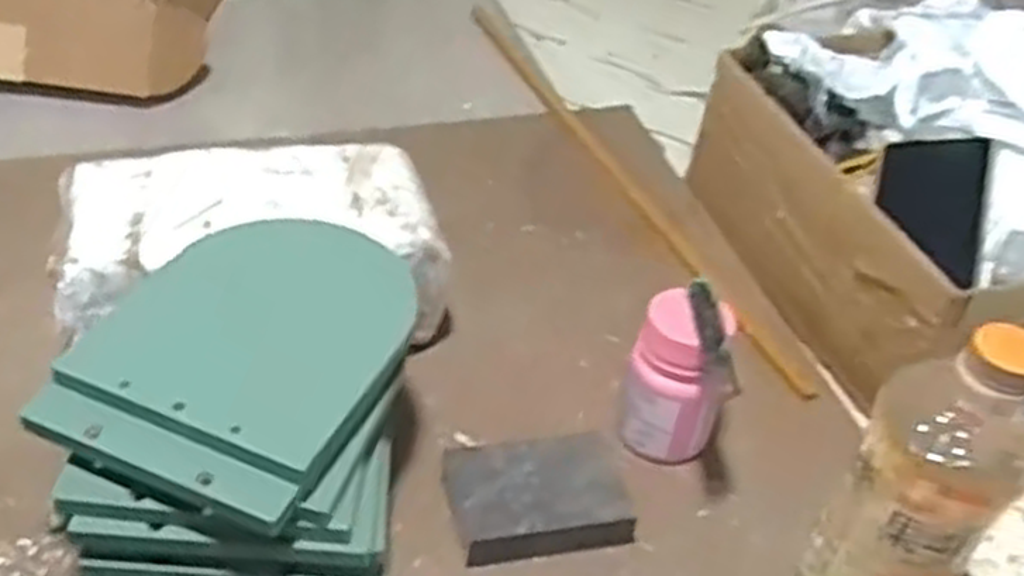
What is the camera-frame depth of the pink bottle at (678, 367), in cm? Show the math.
Opposite edges: (689, 290), (630, 451)
True size parallel to the image plane ≈ 10.3 cm
Apparent size = √((689 − 630)² + (451 − 290)²) = 171 px
Focal length ≈ 1050 px
Distance from the camera = focal length × true size ÷ apparent size = 1050 × 10.3 ÷ 171 = 63.2 cm
